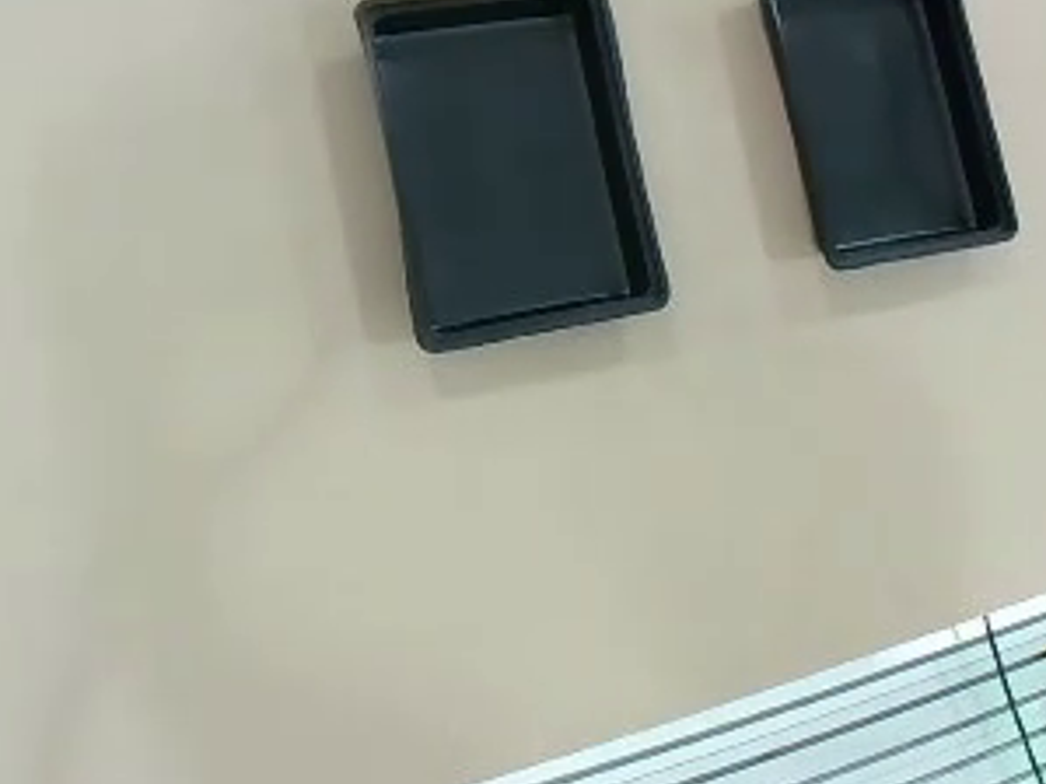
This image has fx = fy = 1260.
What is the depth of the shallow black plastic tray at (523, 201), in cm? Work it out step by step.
Actual span ≈ 13.0 cm
Edges: (394, 178), (631, 133)
Apparent span = √((631 − 394)² + (178 − 133)²) = 241 px
Depth = focal length × actual span ÷ apparent span = 1260 × 13.0 ÷ 241 = 68.0 cm
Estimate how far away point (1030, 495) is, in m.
0.784
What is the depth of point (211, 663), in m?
0.618
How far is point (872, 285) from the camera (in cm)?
74.5
